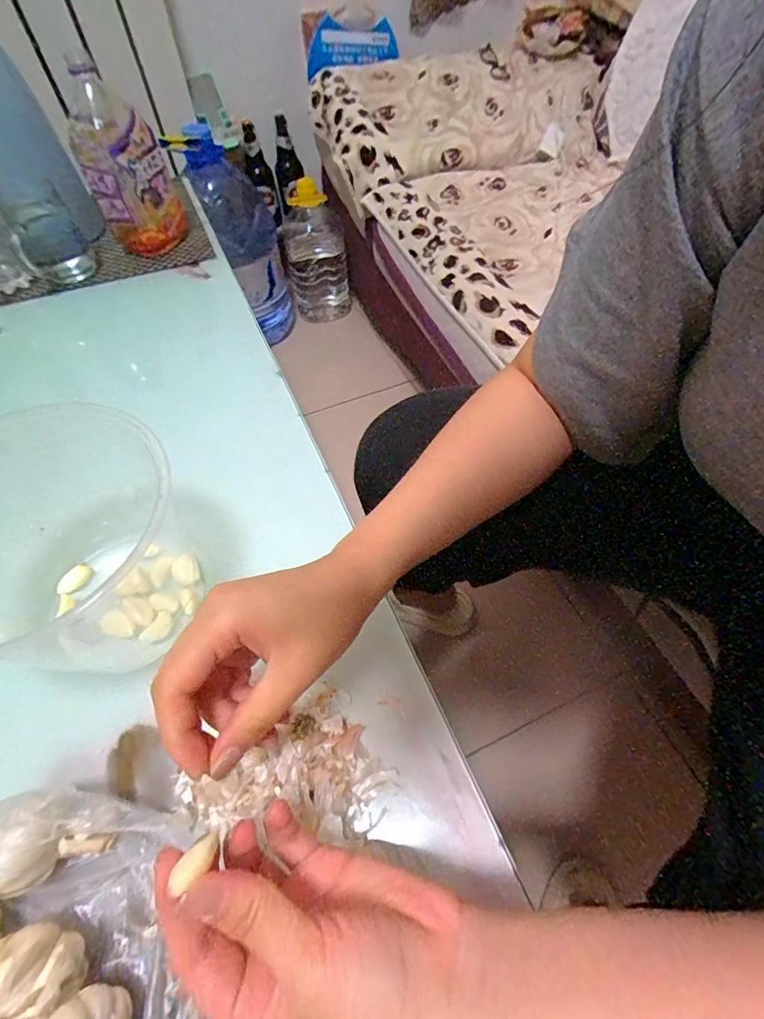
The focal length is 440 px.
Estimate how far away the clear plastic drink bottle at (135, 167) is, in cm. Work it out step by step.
Endpoints: (67, 53), (166, 254)
Actual span ~ 28.5 cm
Span in the image = sqrt((166 - 67)**2 + (254 - 53)**2) = 224 px
Depth = focal length * actual span / span in the image = 440 * 28.5 / 224 = 56.0 cm
